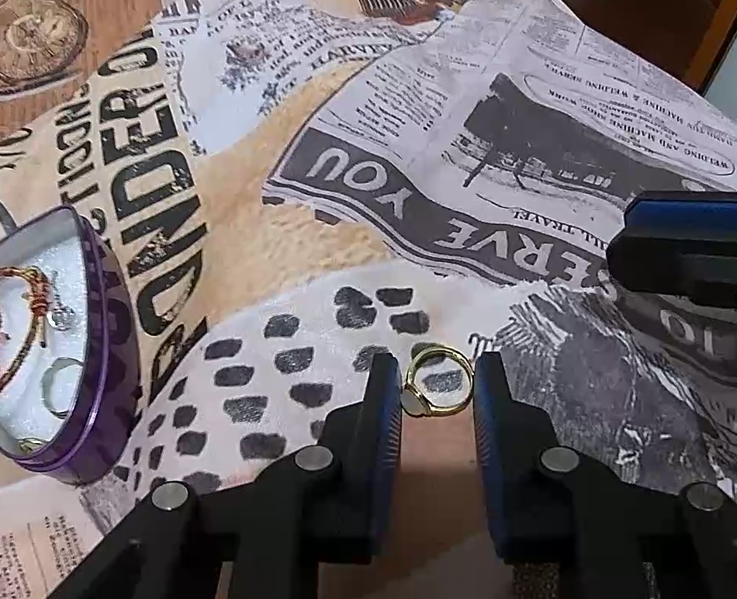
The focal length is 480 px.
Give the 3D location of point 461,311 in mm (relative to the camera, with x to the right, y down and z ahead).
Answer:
(27, 4, 138)

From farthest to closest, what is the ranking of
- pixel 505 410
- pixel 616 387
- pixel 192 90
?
1. pixel 192 90
2. pixel 616 387
3. pixel 505 410

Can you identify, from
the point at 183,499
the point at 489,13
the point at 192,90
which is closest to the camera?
the point at 183,499

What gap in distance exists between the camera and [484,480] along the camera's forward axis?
3.47 inches

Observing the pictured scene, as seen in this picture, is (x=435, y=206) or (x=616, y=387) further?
(x=435, y=206)

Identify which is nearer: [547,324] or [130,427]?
[547,324]

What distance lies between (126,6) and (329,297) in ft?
1.634

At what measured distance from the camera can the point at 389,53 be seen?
216 millimetres

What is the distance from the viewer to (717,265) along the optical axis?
86 mm

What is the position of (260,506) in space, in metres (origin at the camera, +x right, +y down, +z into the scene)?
(-0.019, 0.035, 0.073)

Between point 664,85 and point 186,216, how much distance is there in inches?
11.79

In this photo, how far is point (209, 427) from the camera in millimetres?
121

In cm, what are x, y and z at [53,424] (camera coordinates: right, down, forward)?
(-10.6, 4.4, 12.9)

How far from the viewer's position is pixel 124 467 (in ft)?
0.484

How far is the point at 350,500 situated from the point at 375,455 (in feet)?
0.039

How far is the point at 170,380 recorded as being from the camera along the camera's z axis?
0.144m

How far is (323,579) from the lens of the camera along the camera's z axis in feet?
0.322

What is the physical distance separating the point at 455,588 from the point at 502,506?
37mm

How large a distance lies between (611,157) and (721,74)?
1.126 meters

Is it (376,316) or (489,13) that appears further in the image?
(489,13)

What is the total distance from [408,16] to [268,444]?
0.291 m

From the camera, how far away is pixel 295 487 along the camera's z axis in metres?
0.077

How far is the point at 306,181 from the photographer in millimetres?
171
